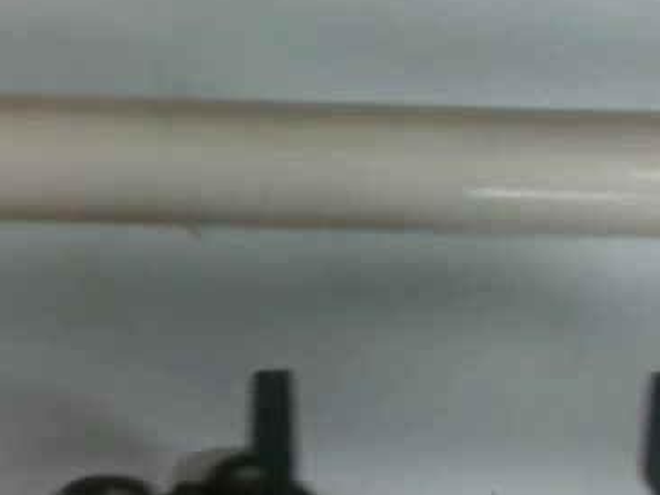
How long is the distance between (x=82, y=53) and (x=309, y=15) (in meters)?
0.07

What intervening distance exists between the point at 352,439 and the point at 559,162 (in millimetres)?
135

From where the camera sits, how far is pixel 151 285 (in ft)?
0.97

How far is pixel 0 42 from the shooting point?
31.6 centimetres

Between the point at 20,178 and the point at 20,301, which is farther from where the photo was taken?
the point at 20,301

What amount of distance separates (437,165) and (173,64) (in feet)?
0.54

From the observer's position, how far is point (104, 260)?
29.8 centimetres

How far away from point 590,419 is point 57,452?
14.0 cm

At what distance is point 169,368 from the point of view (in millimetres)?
291

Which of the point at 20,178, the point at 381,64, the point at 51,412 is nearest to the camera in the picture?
the point at 20,178

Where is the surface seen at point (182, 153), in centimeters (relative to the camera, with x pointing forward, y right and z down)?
(16.9, -2.3, -1.5)

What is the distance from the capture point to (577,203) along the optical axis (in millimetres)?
175

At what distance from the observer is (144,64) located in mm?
317

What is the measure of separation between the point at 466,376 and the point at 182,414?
76mm

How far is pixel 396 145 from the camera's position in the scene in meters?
0.17

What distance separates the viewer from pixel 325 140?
17.1 cm

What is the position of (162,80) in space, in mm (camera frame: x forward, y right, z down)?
(316, -49, -49)

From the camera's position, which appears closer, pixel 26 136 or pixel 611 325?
pixel 26 136

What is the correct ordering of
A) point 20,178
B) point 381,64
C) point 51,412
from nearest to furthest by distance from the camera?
1. point 20,178
2. point 51,412
3. point 381,64

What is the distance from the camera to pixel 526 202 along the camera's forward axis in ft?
0.57

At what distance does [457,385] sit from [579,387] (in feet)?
0.11

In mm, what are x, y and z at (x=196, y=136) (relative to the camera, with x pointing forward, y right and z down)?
(170, -21, -17)

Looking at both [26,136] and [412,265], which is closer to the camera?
[26,136]
